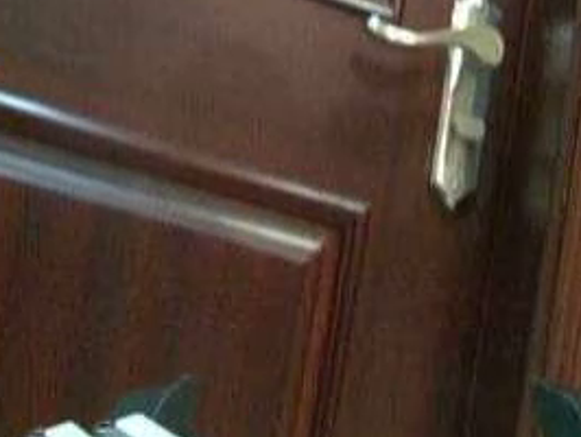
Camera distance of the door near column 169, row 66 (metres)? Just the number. 0.600
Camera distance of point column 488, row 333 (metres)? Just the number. 0.610
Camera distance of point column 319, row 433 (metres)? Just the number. 0.619
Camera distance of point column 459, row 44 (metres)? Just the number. 0.612
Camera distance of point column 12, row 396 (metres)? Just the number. 0.591
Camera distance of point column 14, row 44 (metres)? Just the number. 0.585
